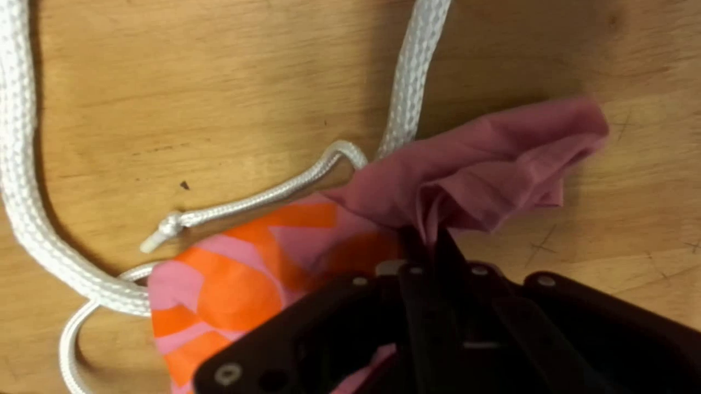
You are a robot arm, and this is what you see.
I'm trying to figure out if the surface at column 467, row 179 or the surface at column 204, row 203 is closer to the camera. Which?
The surface at column 467, row 179.
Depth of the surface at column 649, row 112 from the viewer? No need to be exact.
Approx. 7 inches.
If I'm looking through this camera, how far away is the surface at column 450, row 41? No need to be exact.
Approx. 7 inches.
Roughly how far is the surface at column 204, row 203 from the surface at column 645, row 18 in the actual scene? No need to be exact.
Approx. 8 inches.
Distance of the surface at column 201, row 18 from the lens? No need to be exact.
Approx. 7 inches.
